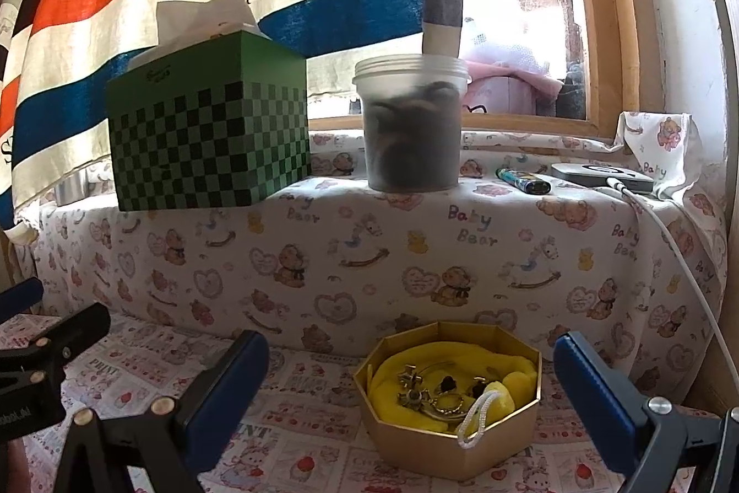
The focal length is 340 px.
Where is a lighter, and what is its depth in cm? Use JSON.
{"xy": [529, 183], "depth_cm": 24.7}
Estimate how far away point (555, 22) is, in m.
0.366
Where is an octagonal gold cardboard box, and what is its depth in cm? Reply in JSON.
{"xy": [422, 451], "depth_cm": 15.7}
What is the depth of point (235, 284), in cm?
27.5
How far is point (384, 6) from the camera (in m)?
0.240
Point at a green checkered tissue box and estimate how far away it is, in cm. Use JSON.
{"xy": [208, 126], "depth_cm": 20.8}
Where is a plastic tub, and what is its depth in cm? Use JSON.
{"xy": [409, 96], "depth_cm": 23.2}
